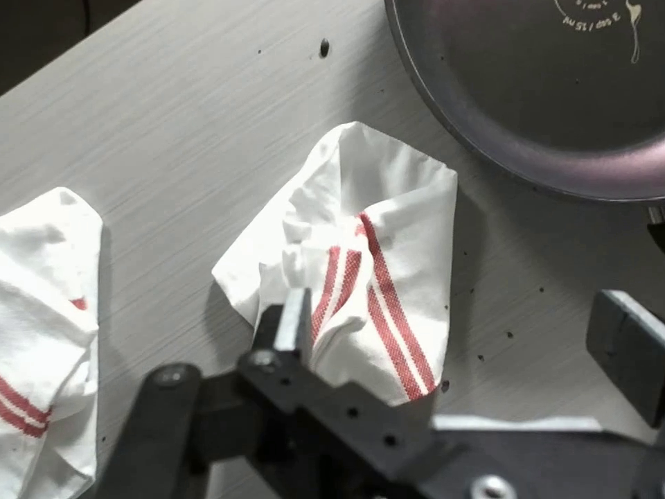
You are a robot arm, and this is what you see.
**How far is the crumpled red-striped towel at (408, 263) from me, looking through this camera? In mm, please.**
354

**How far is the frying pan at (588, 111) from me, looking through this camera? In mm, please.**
358

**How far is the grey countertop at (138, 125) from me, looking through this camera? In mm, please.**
380

